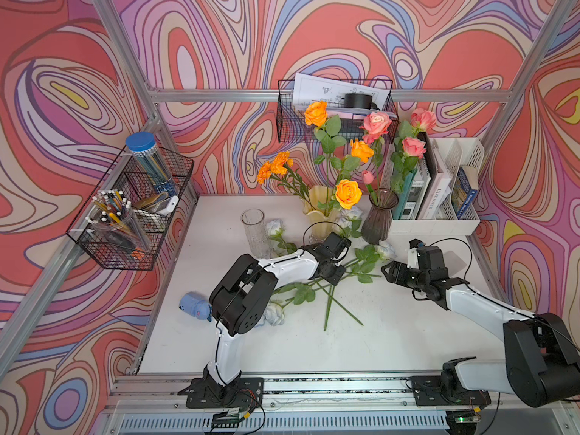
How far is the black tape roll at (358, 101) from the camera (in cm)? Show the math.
Real size ≈ 8.9 cm
Edges: (343, 101), (372, 101)
Size in the image = 372 - 343 = 29 px
Focal length ≈ 280 px
Distance = focal length · real size / size in the image = 280 · 8.9 / 29 = 85.9 cm
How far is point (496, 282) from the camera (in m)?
1.009
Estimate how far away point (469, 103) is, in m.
0.960
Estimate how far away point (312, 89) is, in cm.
86.9
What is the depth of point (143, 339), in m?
0.891
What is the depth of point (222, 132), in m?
1.035
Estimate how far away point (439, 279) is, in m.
0.712
